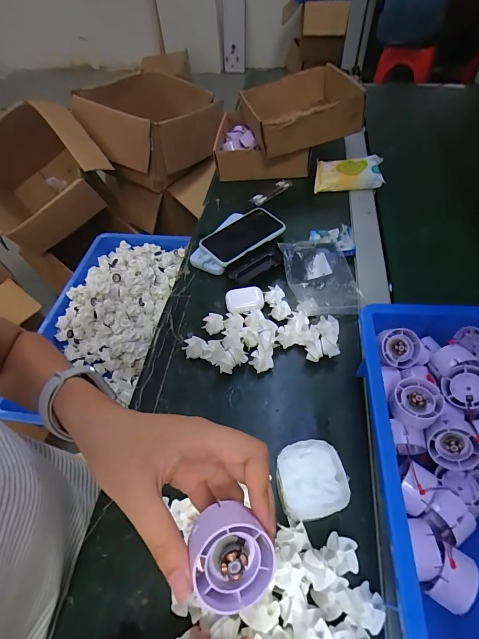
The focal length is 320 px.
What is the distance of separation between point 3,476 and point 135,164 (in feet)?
4.25

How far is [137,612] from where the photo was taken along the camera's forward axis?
0.31 metres

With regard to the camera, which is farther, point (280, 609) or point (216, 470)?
point (280, 609)

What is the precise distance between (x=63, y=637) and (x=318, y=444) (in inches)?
11.74

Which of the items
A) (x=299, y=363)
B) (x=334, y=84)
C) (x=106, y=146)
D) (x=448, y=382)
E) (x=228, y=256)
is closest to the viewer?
(x=448, y=382)

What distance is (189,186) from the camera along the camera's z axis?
1.35 metres

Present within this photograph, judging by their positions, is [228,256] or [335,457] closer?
[335,457]

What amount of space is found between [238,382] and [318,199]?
445 millimetres

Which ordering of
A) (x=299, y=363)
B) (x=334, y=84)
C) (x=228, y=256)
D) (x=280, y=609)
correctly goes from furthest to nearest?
(x=334, y=84) > (x=228, y=256) > (x=299, y=363) > (x=280, y=609)

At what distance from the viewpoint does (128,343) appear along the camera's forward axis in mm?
708

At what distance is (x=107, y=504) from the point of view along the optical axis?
363 mm

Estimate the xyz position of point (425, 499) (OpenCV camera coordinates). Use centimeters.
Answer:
(17.5, 17.0, 30.4)

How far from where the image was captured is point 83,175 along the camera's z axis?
3.814 ft

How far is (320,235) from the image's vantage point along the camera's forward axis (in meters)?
0.57

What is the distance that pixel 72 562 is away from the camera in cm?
33.8

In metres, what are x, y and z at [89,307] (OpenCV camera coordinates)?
(-0.369, -0.029, 0.796)

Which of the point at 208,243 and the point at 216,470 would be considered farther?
the point at 208,243

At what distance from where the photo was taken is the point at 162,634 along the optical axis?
29.4 centimetres

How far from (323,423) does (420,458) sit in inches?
4.24

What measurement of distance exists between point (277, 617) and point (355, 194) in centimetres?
67.8

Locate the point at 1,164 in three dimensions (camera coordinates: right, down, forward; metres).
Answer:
(-0.968, -0.632, 1.315)

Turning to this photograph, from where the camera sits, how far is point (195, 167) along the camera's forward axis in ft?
4.49

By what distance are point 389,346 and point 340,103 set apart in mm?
480
